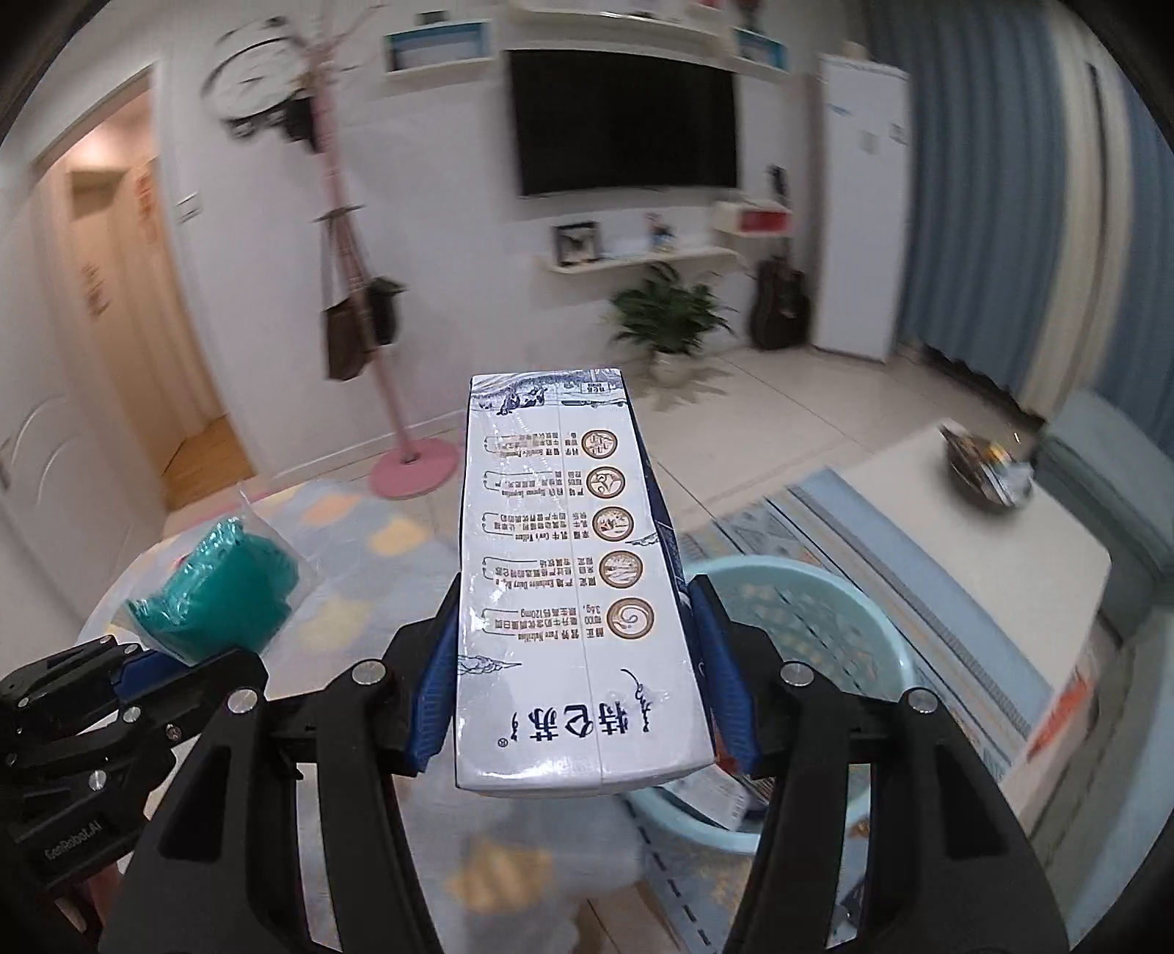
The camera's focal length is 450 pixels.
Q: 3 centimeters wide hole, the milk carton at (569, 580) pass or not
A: nope
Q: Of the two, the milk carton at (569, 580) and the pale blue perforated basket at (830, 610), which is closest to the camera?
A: the milk carton
